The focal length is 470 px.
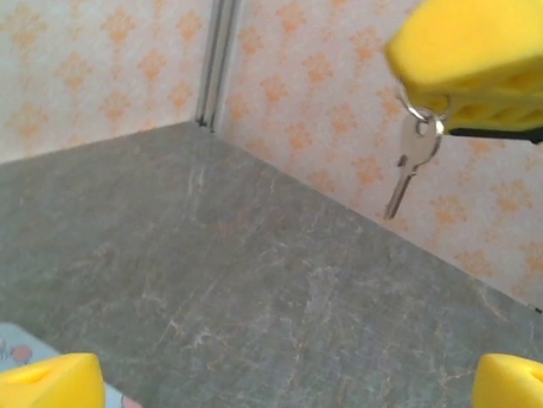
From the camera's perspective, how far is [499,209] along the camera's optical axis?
66.5 centimetres

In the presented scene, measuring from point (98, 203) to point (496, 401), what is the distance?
1.819ft

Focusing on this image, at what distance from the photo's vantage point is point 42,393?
7.5 cm

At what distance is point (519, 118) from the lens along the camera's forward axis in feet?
0.42

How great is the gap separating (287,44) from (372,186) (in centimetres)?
28.1

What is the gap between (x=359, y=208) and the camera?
31.56 inches

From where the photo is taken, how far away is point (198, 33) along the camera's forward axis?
82.5cm

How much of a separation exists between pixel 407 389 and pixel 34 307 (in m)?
0.35

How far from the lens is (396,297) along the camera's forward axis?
0.55 m

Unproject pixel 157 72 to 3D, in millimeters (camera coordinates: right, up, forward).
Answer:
(-193, 221, 789)

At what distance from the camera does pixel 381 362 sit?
1.500 ft

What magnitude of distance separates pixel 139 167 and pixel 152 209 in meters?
0.11

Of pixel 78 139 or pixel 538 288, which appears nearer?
pixel 538 288

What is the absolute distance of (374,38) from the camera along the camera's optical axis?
2.303ft

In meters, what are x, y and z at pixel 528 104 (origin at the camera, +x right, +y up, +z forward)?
(0.067, 0.026, 0.120)

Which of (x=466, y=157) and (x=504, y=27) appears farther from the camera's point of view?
(x=466, y=157)

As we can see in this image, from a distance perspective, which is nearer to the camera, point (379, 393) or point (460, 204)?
point (379, 393)

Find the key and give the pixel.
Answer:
[413,161]
